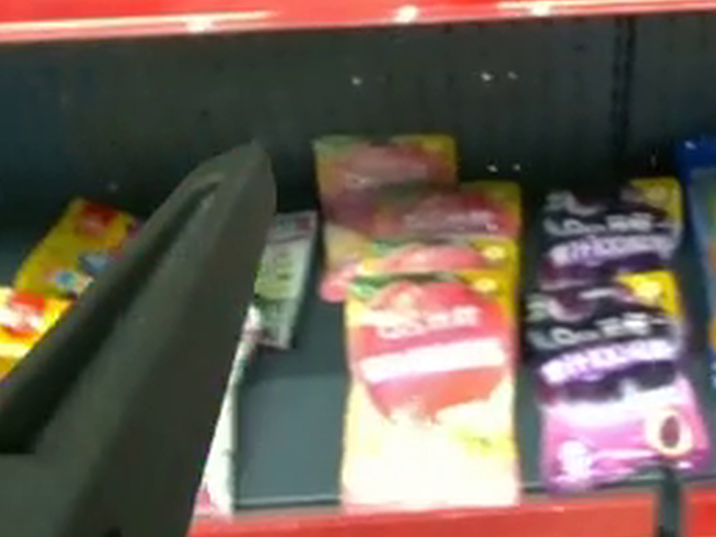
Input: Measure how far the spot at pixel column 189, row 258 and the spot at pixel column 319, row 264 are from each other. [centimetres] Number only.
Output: 61.7
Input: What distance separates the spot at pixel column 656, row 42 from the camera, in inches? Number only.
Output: 25.3
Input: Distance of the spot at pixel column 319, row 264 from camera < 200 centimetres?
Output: Yes.
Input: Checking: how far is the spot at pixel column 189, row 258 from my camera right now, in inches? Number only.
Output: 4.2
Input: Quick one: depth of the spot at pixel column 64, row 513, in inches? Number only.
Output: 3.1
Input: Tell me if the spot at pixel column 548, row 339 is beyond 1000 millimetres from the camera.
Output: No.
